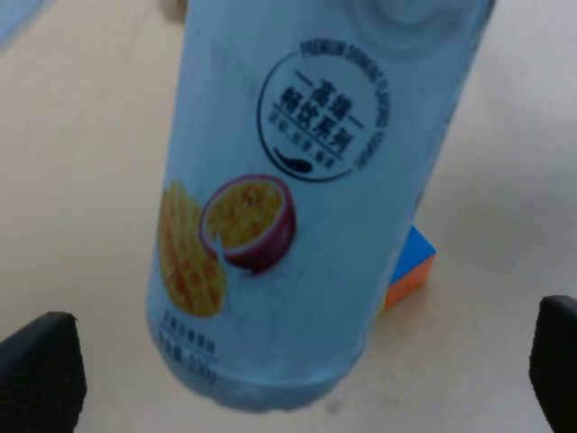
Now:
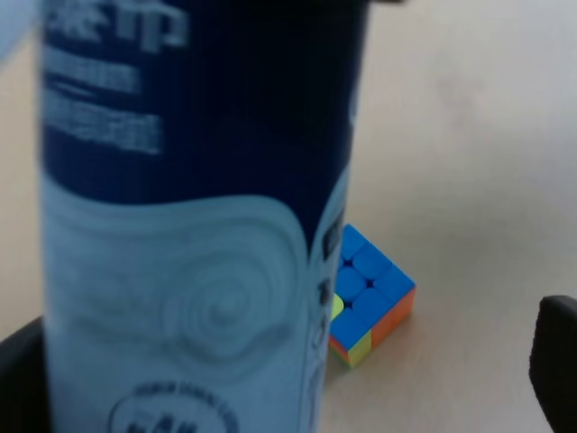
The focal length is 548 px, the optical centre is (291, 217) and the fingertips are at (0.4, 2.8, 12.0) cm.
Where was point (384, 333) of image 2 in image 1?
[398, 297]
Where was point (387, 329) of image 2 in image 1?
[401, 293]
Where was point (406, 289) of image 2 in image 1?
[425, 255]
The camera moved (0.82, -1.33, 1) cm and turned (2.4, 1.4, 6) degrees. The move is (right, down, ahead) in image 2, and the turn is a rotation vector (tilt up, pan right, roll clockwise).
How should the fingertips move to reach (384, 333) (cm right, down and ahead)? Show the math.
Same point in image 1: (398, 297)
Lens distortion: small
With the camera's turn undone = (398, 297) rotated by (-2.4, -1.4, -6) degrees = (394, 309)
Shift in y = 309 - 333 = -24 px
Pixels from centre = 309 - 217 = 92 px
Depth = (focal length * move down - pixels from centre * move ahead) / shift = (548 * (-1.33) - 92 * 1) / (-24) = (-728.84 - 92) / (-24) = -820.84 / (-24) = 34.2 cm
Right of the camera = (x - centre x) * depth / focal length = (384 - 291) * 34.2 / 548 = 5.8 cm
Down from the camera = (y - centre y) * depth / focal length = (333 - 217) * 34.2 / 548 = 7.2 cm
From the fingertips = (right, down, depth) - fingertips = (5.8, 7.2, 34.2) - (0.4, 2.8, 12.0) = (5.4, 4.4, 22.2) cm
Between the fingers? no
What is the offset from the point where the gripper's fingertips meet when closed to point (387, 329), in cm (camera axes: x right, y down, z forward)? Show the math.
Same point in image 1: (401, 293)
Lens distortion: small
With the camera's turn undone = (401, 293) rotated by (-2.4, -1.4, -6) degrees = (396, 305)
Shift in y = 305 - 329 = -24 px
Pixels from centre = 305 - 217 = 88 px
Depth = (focal length * move down - pixels from centre * move ahead) / shift = (548 * (-1.33) - 88 * 1) / (-24) = (-728.84 - 88) / (-24) = -816.84 / (-24) = 34.0 cm
Right of the camera = (x - centre x) * depth / focal length = (387 - 291) * 34.0 / 548 = 6.0 cm
Down from the camera = (y - centre y) * depth / focal length = (329 - 217) * 34.0 / 548 = 6.9 cm
From the fingertips = (right, down, depth) - fingertips = (6.0, 6.9, 34.0) - (0.4, 2.8, 12.0) = (5.6, 4.1, 22.0) cm
Between the fingers? no
